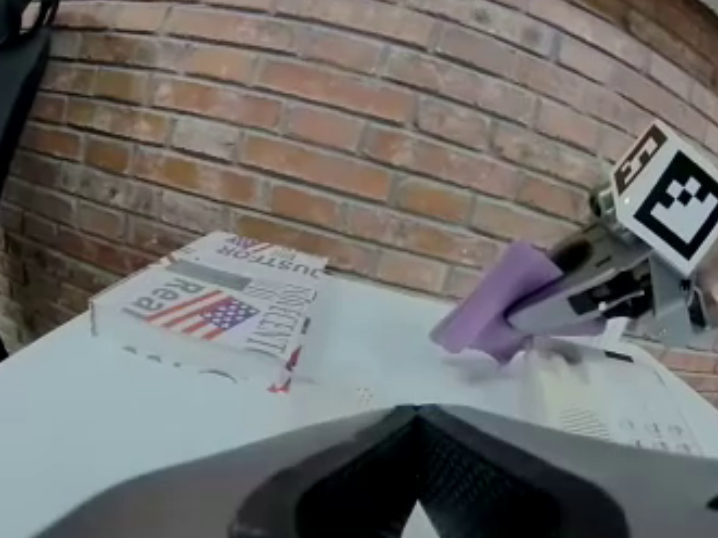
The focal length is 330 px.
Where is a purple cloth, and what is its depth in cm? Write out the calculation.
Position in the image: (473, 324)
Edges: (470, 348), (549, 261)
Size in pixels = sqrt((549 - 470)^2 + (348 - 261)^2) = 118 px
Actual size ≈ 10.1 cm
Distance = focal length * actual size / size in pixels = 330 * 10.1 / 118 = 28.2 cm
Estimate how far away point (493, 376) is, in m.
0.350
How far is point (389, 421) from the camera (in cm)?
9.7
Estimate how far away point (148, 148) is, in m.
0.435
